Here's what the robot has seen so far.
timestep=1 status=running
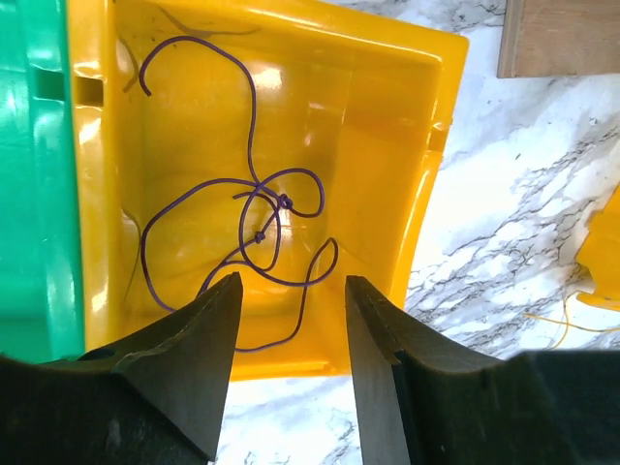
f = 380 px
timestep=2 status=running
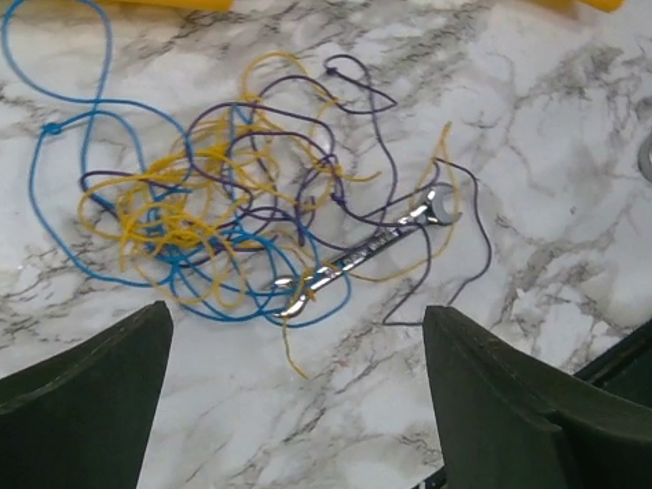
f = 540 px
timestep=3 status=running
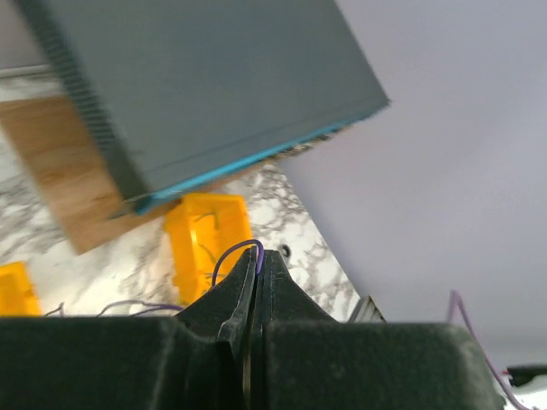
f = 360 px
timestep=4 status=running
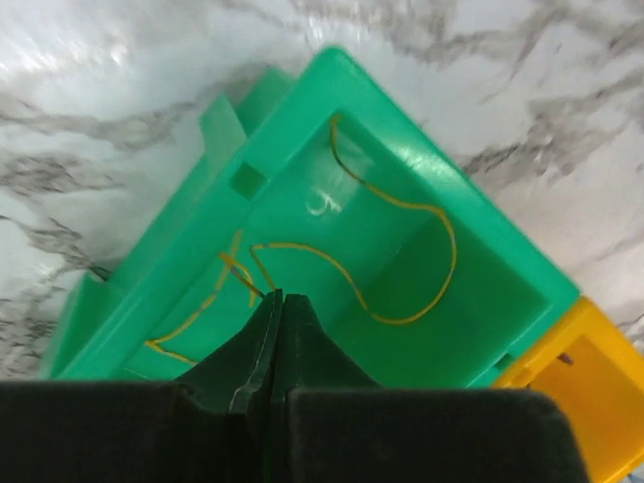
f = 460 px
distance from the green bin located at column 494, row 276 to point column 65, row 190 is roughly 16.3 centimetres
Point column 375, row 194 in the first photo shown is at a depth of 16.8 centimetres.
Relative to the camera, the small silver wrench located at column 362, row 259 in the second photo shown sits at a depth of 33.0 centimetres.
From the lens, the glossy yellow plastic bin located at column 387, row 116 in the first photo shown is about 15.9 centimetres away.
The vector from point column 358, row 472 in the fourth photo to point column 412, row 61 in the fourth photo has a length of 18.3 centimetres.
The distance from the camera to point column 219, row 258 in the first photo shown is 20.9 centimetres.
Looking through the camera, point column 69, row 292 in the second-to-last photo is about 44.8 centimetres away.
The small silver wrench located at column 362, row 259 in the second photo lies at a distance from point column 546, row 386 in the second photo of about 24.2 centimetres.
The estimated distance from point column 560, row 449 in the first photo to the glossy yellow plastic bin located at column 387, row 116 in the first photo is 14.5 centimetres.
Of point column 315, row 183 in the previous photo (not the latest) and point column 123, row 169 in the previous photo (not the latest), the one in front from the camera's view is point column 123, row 169 in the previous photo (not the latest).
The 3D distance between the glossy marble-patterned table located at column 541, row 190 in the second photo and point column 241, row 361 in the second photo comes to 25.1 centimetres.
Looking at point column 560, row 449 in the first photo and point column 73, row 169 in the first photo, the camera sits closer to point column 560, row 449 in the first photo.
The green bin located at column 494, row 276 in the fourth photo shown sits 17.0 centimetres from the camera.
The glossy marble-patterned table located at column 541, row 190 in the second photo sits 39.7 centimetres from the camera.
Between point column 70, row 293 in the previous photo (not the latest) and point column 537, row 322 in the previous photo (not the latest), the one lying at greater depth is point column 537, row 322 in the previous photo (not the latest).
